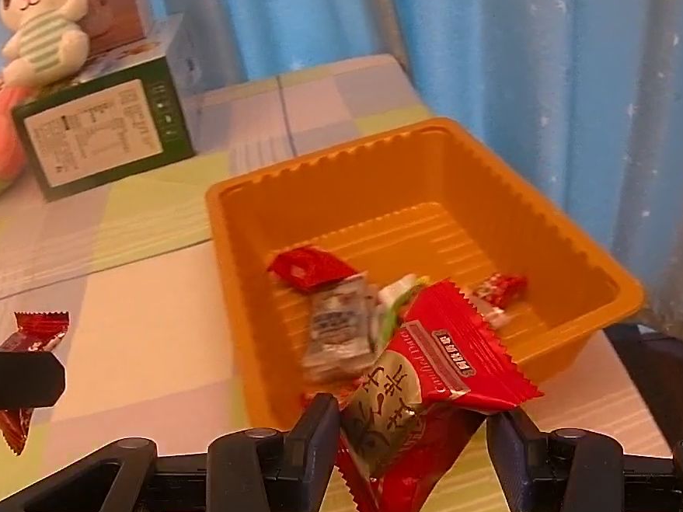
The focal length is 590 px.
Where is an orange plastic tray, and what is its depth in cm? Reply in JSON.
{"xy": [421, 199], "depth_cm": 50.5}
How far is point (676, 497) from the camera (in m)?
0.081
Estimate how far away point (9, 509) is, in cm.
6.1
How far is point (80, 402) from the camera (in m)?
0.368
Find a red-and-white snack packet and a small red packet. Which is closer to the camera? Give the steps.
Red-and-white snack packet: at (412, 412), depth: about 12.7 cm
Small red packet: at (304, 269), depth: about 41.9 cm
Compare the depths: 12.7 < 41.9
Answer: red-and-white snack packet
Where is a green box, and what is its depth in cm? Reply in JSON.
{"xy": [114, 122], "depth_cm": 58.3}
